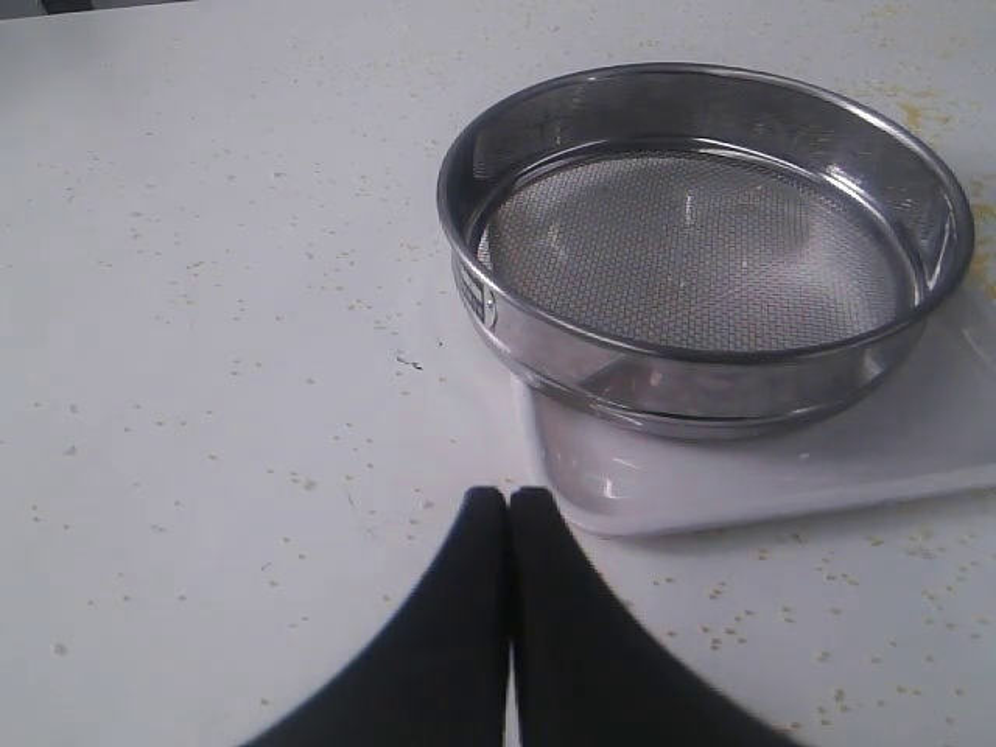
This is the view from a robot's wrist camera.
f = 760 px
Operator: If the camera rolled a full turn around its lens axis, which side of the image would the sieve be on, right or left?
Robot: right
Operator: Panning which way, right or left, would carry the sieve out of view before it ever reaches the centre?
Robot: left
